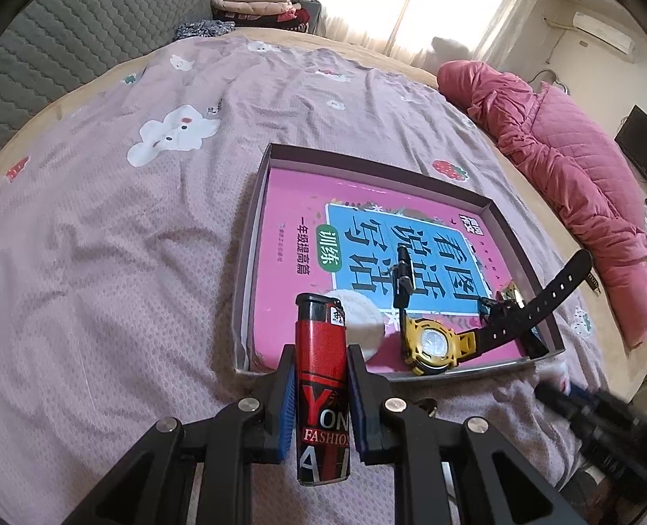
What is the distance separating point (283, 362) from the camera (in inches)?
3.90

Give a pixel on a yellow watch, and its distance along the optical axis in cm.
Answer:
(432, 342), 16.9 cm

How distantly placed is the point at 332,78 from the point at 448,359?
626mm

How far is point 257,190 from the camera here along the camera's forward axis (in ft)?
0.692

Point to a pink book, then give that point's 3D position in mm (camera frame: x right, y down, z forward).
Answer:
(291,220), at (-27, -36, 229)

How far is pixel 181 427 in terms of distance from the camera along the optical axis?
61mm

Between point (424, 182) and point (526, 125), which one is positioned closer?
point (424, 182)

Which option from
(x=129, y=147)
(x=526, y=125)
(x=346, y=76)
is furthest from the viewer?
(x=526, y=125)

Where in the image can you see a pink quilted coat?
(569, 172)

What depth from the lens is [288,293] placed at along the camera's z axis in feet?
0.604

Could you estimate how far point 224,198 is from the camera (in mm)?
226

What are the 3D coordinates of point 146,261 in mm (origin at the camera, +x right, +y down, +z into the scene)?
(-134, -3, 176)

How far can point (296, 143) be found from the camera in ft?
1.083

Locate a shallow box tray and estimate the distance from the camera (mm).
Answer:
[255,238], 198 mm

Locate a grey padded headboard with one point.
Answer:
(61, 40)

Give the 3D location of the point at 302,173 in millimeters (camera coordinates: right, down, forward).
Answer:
(-22, -94, 275)

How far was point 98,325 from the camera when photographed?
130 mm

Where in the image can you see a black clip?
(404, 274)

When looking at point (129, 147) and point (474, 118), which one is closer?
point (129, 147)

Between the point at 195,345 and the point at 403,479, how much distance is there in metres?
0.140

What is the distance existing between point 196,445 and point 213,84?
519 millimetres

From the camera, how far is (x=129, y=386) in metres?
0.119

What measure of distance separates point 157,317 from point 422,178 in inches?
11.75
